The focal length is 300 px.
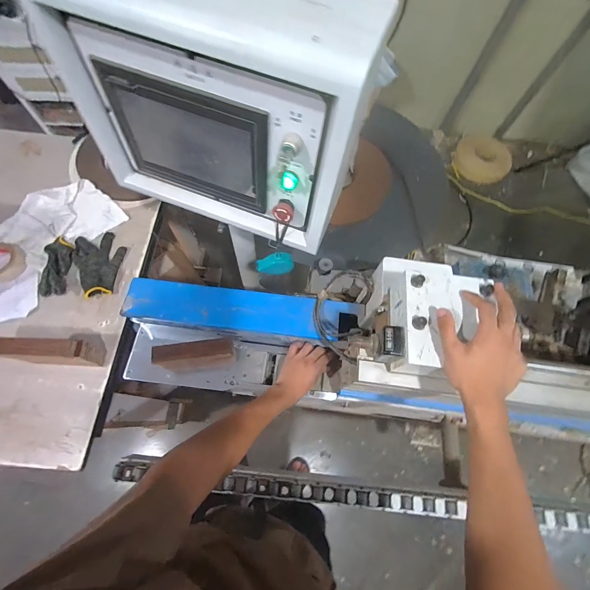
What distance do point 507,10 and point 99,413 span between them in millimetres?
2660

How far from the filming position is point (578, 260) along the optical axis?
1.978 meters

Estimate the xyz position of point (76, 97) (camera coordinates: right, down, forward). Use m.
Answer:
(-0.348, -0.314, 0.473)

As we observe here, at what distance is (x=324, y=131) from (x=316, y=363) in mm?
479

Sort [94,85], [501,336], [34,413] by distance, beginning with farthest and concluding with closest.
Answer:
[34,413]
[94,85]
[501,336]

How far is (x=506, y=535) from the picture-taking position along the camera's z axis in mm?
336

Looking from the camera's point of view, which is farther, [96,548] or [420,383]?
[420,383]

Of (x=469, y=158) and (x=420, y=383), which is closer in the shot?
(x=420, y=383)

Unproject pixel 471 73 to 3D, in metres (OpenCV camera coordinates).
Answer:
(1.163, -1.460, 1.965)

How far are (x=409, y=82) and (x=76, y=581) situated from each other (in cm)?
274.9

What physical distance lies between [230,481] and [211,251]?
146.0 centimetres

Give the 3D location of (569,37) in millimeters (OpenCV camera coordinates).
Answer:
(1606, -1509, 1742)

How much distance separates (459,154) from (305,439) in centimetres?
233.7

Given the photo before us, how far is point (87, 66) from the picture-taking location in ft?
1.434

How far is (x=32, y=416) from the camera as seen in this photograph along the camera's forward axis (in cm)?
71.9

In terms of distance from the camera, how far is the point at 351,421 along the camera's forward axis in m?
1.557

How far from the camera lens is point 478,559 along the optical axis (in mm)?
339

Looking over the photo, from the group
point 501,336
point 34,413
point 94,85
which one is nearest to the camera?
point 501,336

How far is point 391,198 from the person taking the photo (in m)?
0.954

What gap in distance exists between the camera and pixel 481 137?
7.590 feet

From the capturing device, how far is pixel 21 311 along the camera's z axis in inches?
32.35

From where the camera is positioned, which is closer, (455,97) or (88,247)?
(88,247)

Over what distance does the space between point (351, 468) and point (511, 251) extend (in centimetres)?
178.5
